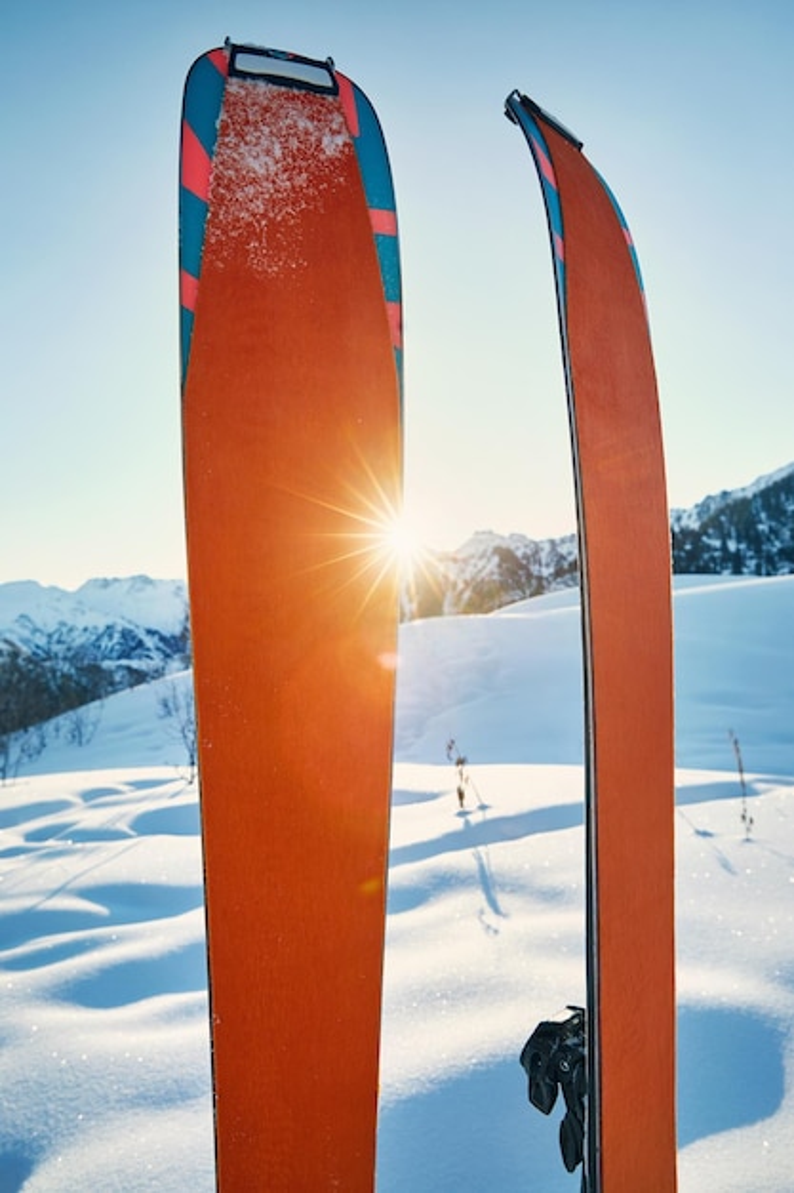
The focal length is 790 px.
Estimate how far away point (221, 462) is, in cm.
46.8
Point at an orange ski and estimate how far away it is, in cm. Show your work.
Pixel: (296, 599)
Edges: (286, 56), (296, 1190)
Apparent size = sqrt((296 - 286)^2 + (1190 - 56)^2) = 1134 px
Real size ≈ 68.0 cm
Depth = focal length * real size / apparent size = 790 * 68.0 / 1134 = 47.4 cm
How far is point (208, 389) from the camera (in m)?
0.47
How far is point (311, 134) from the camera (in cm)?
50.6
